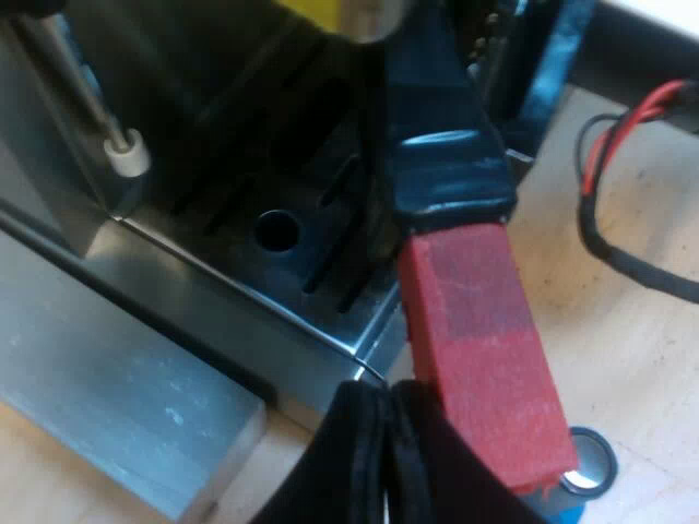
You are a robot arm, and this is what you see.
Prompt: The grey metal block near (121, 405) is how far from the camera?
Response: 248 millimeters

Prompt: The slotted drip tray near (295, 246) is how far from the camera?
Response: 270 millimeters

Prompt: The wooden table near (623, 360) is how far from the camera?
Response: 324 millimeters

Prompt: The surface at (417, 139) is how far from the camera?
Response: 147 millimeters

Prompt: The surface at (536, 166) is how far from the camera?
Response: 367 millimeters

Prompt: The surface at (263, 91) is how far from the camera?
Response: 298 millimeters

